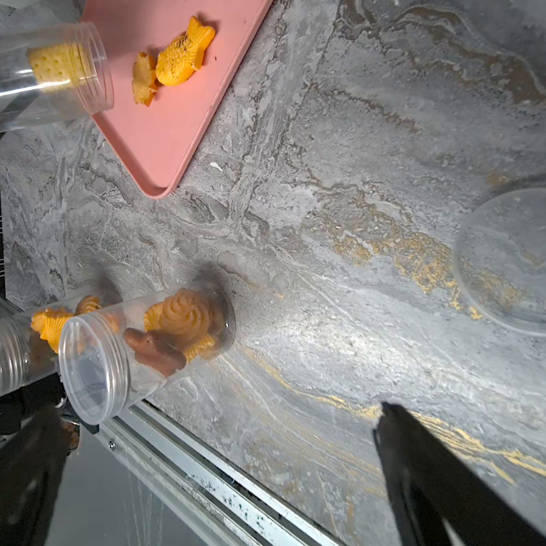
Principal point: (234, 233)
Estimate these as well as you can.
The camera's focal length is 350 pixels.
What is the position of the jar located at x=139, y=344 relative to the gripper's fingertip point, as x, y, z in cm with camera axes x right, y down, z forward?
[-5.7, 2.2, 14.1]
